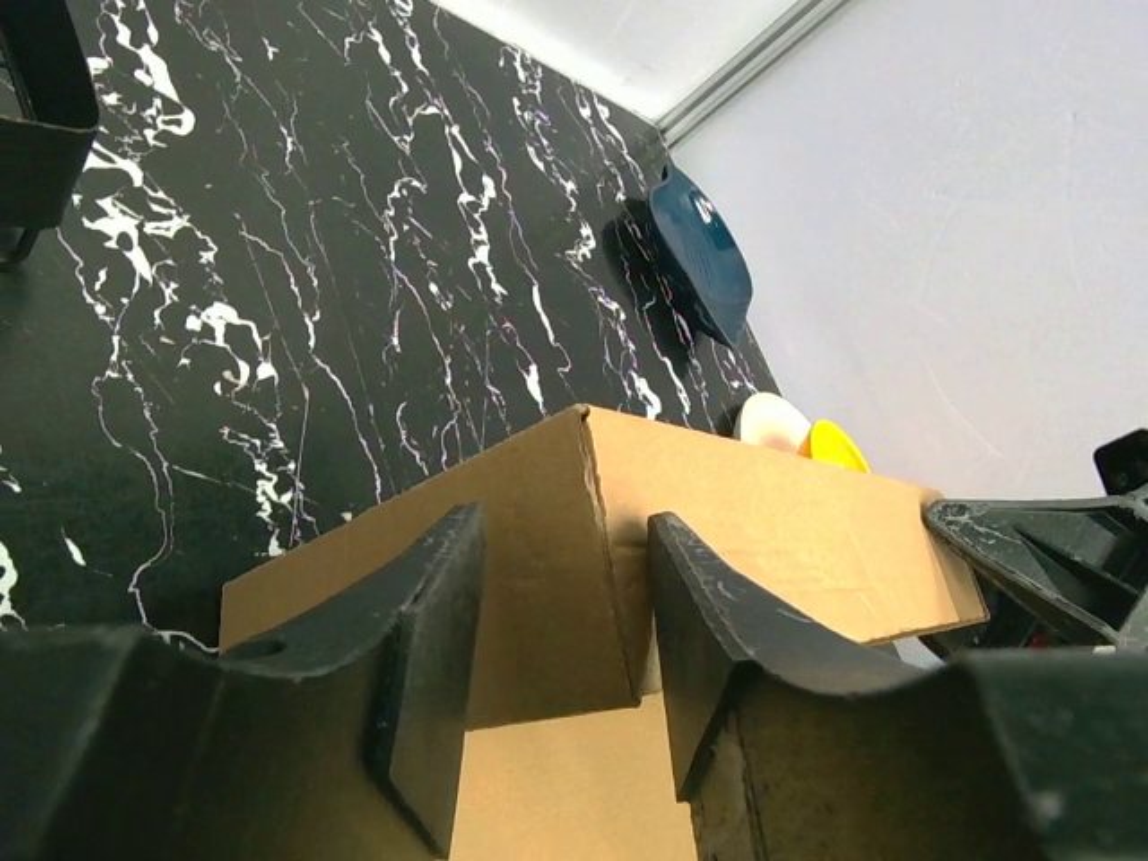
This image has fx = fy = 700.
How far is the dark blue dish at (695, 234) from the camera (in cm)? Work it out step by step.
True span ≈ 18.3 cm
Edge pixels: (666, 167), (740, 333)
Apparent span = √((740 − 666)² + (333 − 167)²) = 182 px
Distance from the camera = focal length × true span / apparent span = 700 × 18.3 / 182 = 70.4 cm
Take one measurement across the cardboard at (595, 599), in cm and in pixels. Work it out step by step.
True span ≈ 6.0 cm
Edge pixels: (552, 418), (621, 705)
Apparent span = √((621 − 552)² + (705 − 418)²) = 295 px
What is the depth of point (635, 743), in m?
0.361
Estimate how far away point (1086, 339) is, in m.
0.628
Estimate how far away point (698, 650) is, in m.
0.091
